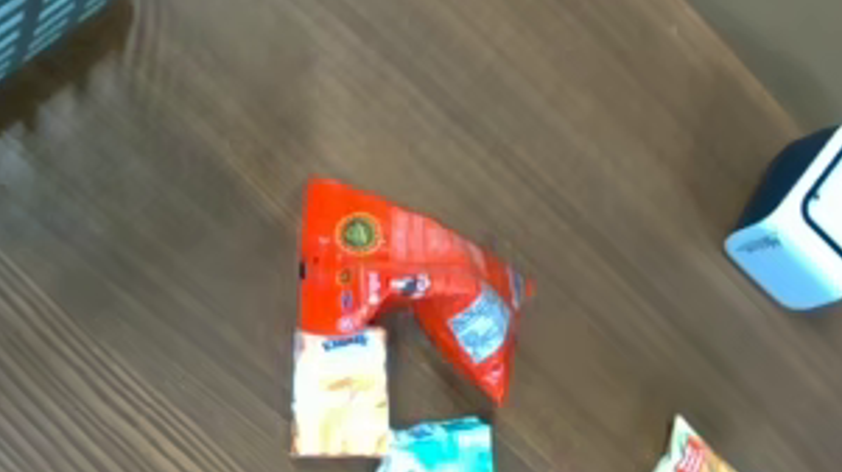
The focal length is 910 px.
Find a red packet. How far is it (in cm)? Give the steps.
Location: (387, 261)
Endpoints: (300, 247), (517, 330)
Apparent span = √((517 - 300)² + (330 - 247)²) = 232 px
True span ≈ 13.7 cm
Distance from the camera = focal length × true span / apparent span = 910 × 13.7 / 232 = 53.7 cm
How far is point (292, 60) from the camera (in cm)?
58.7
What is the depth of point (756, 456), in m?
0.658
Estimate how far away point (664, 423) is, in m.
0.633
